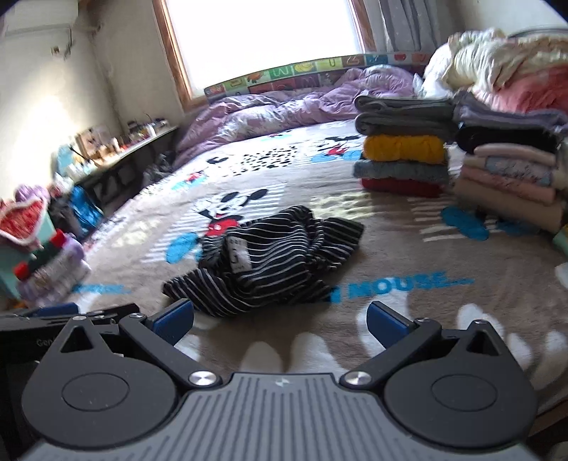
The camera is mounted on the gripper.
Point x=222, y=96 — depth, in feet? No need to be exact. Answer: 6
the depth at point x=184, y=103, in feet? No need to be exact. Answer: 6
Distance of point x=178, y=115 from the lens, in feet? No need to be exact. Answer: 6
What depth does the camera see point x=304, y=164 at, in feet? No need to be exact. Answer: 3
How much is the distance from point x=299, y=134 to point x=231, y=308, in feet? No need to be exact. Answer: 4
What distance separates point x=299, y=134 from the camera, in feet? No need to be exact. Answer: 4
